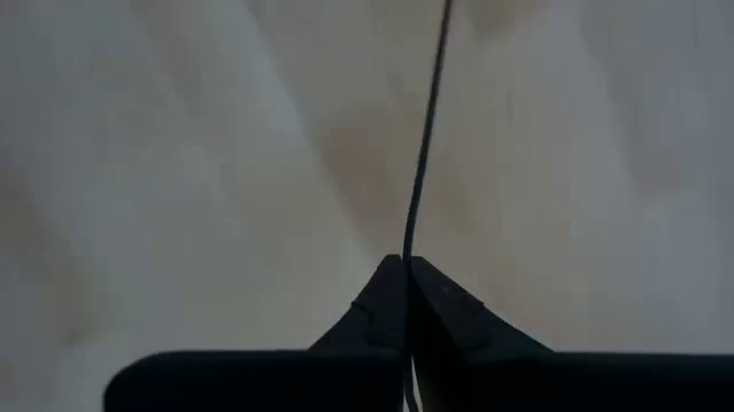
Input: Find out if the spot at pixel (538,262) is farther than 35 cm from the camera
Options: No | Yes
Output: No
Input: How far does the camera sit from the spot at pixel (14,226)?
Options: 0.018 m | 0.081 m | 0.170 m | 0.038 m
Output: 0.170 m
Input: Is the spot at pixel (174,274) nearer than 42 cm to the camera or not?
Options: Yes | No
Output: Yes
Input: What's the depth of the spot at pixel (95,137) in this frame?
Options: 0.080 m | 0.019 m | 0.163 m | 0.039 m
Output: 0.163 m
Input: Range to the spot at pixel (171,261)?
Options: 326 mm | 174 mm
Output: 174 mm
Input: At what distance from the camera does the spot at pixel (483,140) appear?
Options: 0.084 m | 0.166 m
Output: 0.166 m
